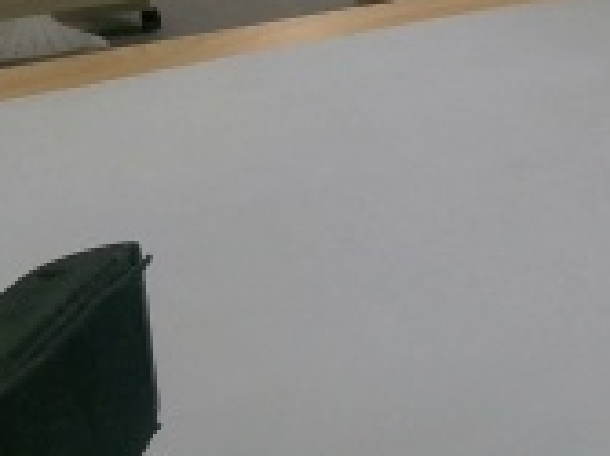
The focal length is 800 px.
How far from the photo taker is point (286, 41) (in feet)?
1.585

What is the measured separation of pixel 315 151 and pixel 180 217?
65mm

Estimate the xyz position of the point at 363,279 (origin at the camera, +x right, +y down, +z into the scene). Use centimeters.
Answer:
(1.9, 1.6, 25.4)

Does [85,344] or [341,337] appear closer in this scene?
[85,344]

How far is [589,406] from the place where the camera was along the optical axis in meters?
0.201

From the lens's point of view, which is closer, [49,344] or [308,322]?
[49,344]

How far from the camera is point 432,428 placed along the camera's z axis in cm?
20.1

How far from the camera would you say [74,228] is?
0.952ft

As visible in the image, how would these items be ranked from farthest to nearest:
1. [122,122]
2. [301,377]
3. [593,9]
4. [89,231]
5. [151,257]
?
[593,9]
[122,122]
[89,231]
[151,257]
[301,377]

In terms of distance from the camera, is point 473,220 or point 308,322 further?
point 473,220

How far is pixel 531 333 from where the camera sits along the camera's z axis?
227 mm

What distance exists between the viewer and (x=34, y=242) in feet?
0.934

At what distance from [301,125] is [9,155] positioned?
11.7 centimetres

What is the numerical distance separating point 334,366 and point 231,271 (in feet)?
0.185

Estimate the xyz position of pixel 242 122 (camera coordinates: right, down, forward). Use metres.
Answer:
(-0.025, -0.046, 0.352)

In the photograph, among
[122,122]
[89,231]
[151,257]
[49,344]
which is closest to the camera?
[49,344]

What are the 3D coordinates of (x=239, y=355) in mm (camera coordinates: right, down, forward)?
(-18, 36, 230)

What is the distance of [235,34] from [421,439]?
13.76 inches

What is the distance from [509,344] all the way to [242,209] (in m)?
0.113

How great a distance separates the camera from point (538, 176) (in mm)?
299

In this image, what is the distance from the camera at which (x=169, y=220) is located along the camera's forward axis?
0.289 meters

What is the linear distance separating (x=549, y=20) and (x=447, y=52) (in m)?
0.081

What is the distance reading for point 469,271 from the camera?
0.253 m
